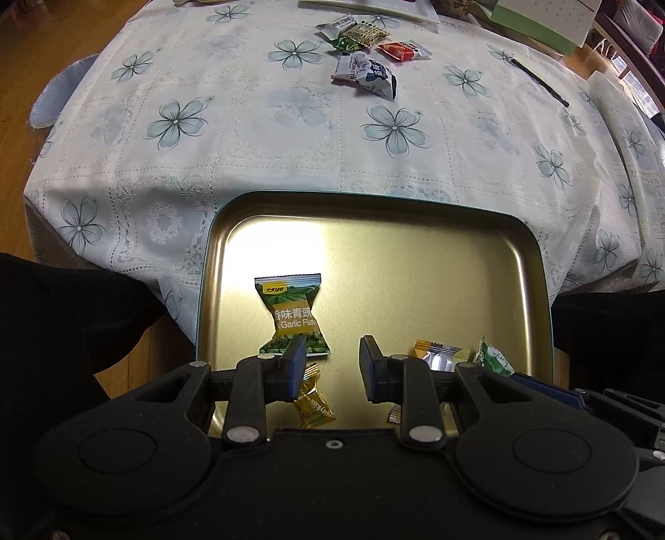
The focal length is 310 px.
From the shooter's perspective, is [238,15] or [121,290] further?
[238,15]

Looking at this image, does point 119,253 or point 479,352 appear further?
point 119,253

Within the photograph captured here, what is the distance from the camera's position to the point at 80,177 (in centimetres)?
26.3

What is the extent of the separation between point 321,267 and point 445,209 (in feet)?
0.416

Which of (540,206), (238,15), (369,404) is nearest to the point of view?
(369,404)

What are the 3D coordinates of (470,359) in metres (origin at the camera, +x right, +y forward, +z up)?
(0.125, 0.262, -0.082)

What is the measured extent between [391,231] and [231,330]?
16.7 cm

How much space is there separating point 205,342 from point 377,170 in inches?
9.13

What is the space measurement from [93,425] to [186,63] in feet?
1.485

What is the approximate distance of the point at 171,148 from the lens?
286 mm

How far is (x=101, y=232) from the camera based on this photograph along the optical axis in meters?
0.294

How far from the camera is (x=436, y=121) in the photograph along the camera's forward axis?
33.9 cm

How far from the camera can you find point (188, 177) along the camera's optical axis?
0.278m

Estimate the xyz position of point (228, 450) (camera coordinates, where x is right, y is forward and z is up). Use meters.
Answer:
(-0.023, 0.055, -0.038)

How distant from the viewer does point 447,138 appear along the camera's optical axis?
13.15 inches

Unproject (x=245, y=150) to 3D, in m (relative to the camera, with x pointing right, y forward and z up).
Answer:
(-0.094, 0.295, 0.126)

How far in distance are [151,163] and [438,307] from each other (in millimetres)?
329

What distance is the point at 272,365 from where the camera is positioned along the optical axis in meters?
0.107

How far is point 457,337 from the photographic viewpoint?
0.874 ft

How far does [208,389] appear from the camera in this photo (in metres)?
0.088

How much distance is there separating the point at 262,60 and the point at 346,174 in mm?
217

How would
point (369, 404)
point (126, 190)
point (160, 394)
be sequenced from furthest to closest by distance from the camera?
point (126, 190)
point (369, 404)
point (160, 394)

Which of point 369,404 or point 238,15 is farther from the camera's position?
point 238,15
